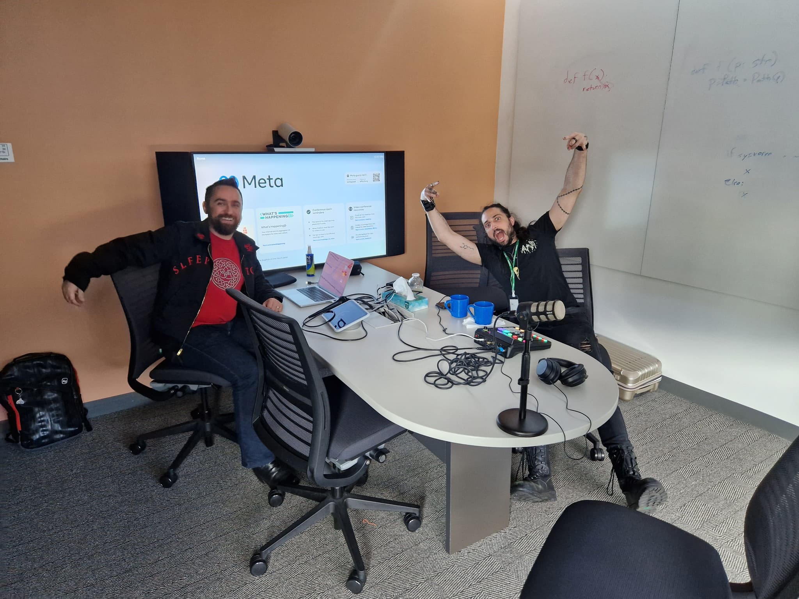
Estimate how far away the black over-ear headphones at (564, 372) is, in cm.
156.3
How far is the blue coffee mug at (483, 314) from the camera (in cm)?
201.6
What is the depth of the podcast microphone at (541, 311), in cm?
142.4
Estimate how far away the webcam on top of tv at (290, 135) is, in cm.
295.5
